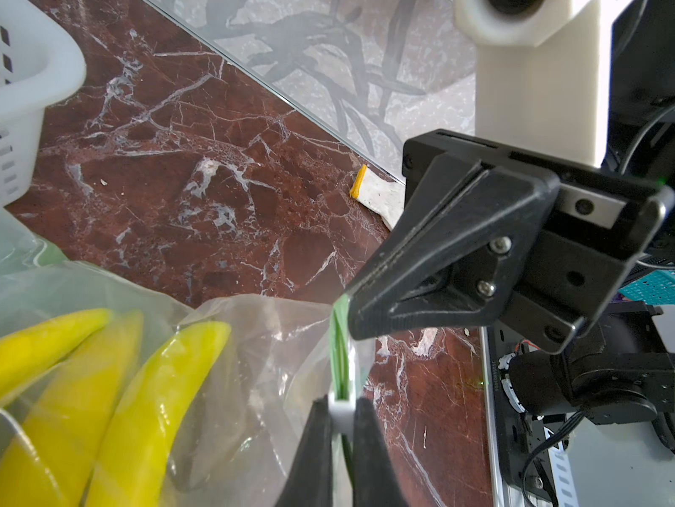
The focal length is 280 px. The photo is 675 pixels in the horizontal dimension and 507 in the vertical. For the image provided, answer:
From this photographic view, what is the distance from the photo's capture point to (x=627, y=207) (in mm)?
95

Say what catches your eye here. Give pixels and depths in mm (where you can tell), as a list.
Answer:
- bananas (150, 395): 148 mm
- white zip slider (341, 411): 86 mm
- film (255, 351)

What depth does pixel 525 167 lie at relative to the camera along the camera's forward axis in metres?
0.108

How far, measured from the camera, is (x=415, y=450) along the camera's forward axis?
10.03 inches

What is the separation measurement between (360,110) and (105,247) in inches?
16.02

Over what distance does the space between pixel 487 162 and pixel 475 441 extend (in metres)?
0.291

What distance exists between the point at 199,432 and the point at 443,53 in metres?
0.495

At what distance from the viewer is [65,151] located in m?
0.232

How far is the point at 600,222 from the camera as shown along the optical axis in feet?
0.323

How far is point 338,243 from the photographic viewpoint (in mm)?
328

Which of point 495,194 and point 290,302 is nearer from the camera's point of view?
point 495,194

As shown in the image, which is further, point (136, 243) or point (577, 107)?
point (136, 243)

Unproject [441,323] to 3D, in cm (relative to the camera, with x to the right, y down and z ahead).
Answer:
(4.4, 2.8, 12.0)

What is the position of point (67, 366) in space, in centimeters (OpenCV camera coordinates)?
(-13.7, 5.4, 14.7)

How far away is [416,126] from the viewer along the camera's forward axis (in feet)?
1.566

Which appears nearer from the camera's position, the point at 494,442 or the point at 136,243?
the point at 136,243

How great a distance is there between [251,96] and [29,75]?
0.243 metres

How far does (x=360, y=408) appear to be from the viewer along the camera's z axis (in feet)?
0.285
